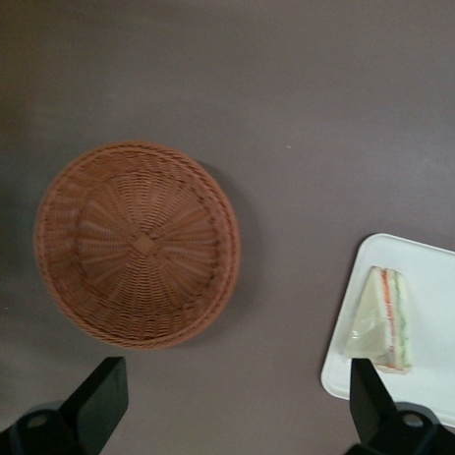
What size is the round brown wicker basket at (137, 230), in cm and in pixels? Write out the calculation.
True size ≈ 28.9 cm
Edge pixels: (137, 142), (137, 347)
Apparent size = 347 - 142 = 205 px
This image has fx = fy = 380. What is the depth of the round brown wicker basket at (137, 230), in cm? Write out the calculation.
Distance = focal length × true size / apparent size = 380 × 28.9 / 205 = 53.6 cm
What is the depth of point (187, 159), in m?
0.506
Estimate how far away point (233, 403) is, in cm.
61.2
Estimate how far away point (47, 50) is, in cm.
55.2
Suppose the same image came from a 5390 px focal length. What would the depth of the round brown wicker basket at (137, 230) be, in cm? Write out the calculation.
Distance = focal length × true size / apparent size = 5390 × 28.9 / 205 = 759.9 cm
